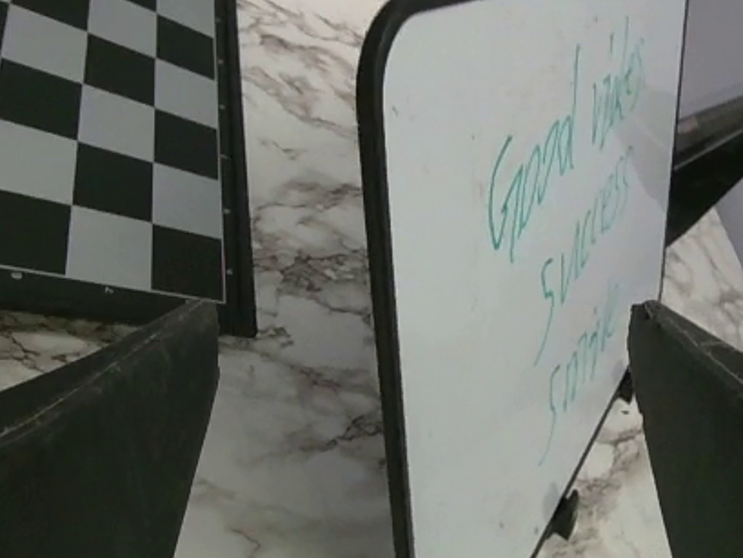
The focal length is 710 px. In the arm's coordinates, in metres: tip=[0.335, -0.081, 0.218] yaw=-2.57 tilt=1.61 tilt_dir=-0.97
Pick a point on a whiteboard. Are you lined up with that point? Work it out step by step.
Whiteboard: at (516, 93)
Spot straight below the gripper: (105, 546)
Error right in the image ≈ 0.045 m
Error up in the image ≈ 0.126 m
Image right, in the arm's axes = (cos(yaw), sin(yaw)) = (cos(-2.57), sin(-2.57)) = (-0.841, -0.541)
Image up, in the arm's axes = (-sin(yaw), cos(yaw)) = (0.541, -0.841)
Move = error right × image right + error up × image up = 0.045 × (-0.841, -0.541) + 0.126 × (0.541, -0.841) = (0.030, -0.130) m
Goal = tip + move = (0.335, -0.081) + (0.030, -0.130) = (0.365, -0.211) m
Distance to move = √(0.030² + (-0.130)²) = 0.133 m
Lined up (within 0.02 m)? 0.133 ≥ 0.02, so no
